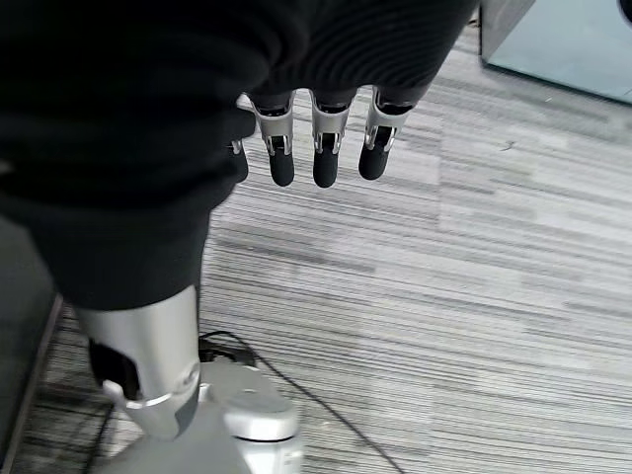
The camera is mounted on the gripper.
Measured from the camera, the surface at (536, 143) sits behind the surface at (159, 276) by 674 mm.
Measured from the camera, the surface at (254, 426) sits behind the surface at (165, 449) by 80 mm.
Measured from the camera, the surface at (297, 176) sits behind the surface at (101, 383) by 588 mm.
